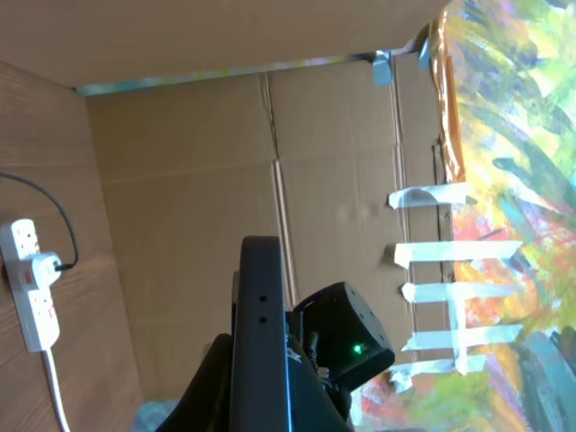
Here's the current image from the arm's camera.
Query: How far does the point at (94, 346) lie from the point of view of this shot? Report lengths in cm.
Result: About 79.0 cm from the camera.
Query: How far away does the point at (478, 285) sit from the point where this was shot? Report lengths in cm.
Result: The point at (478, 285) sits about 104.3 cm away.
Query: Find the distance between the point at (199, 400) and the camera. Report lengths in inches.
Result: It's about 2.4 in away.
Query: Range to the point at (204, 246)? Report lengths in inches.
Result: I'd estimate 38.2 in.
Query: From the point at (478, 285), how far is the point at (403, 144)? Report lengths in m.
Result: I'd say 0.421 m.
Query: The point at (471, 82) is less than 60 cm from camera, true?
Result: no
